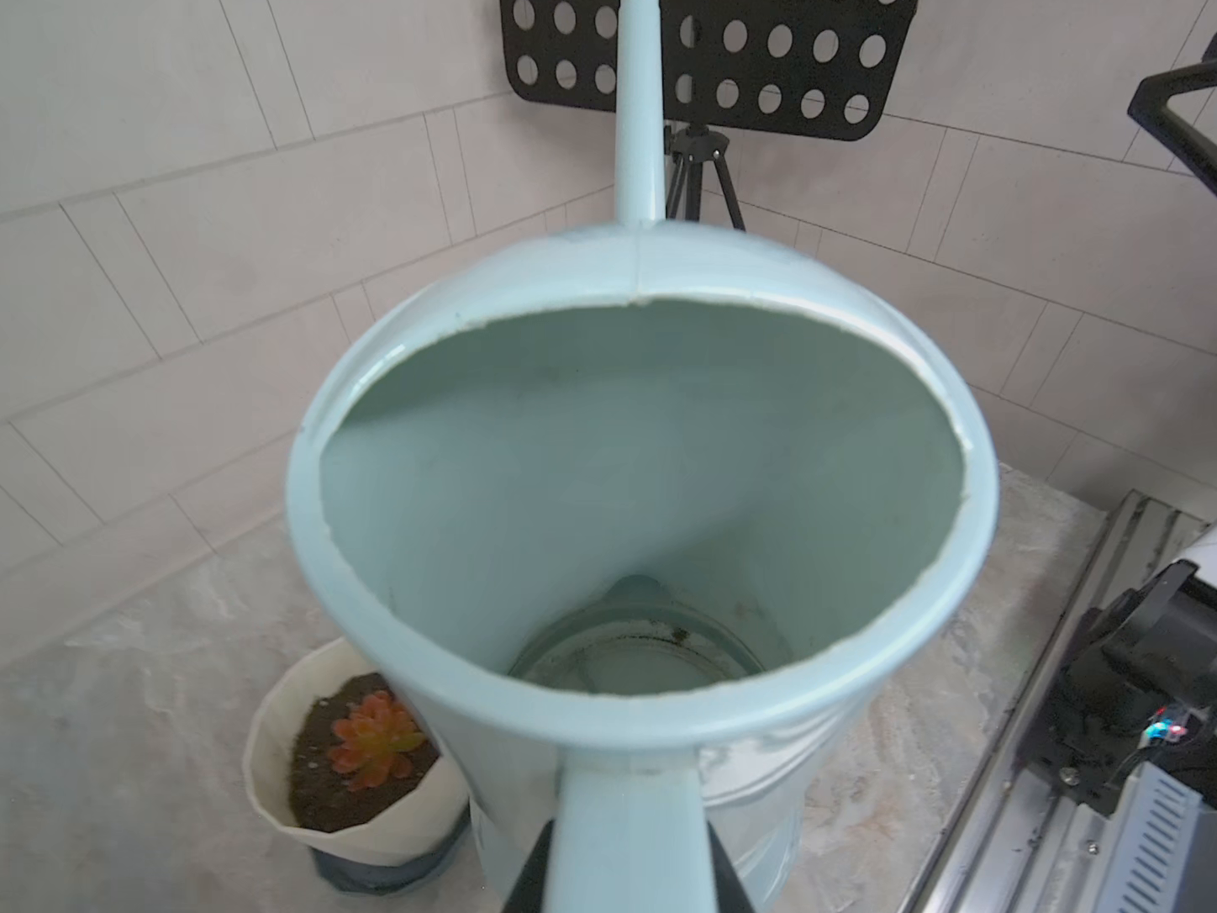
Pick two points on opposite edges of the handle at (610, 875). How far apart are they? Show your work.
True span ≈ 1.6 cm
Edges: (546, 875), (713, 875)
Span in pixels = 713 − 546 = 167 px
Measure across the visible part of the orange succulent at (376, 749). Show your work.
True span ≈ 6.0 cm
Edges: (350, 707), (395, 778)
Span in pixels = √((395 − 350)² + (778 − 707)²) = 84 px
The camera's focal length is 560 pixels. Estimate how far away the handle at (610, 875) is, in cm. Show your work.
Distance = focal length × true span / span in pixels = 560 × 1.6 / 167 = 5.4 cm
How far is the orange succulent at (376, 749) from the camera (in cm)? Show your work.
Distance = focal length × true span / span in pixels = 560 × 6.0 / 84 = 40.0 cm
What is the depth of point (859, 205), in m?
0.799
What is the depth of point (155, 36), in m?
0.444
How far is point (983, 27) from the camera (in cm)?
61.2
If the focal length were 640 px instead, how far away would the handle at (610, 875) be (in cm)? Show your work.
Distance = focal length × true span / span in pixels = 640 × 1.6 / 167 = 6.1 cm
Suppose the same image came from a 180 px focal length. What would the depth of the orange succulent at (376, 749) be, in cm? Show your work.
Distance = focal length × true span / span in pixels = 180 × 6.0 / 84 = 12.9 cm
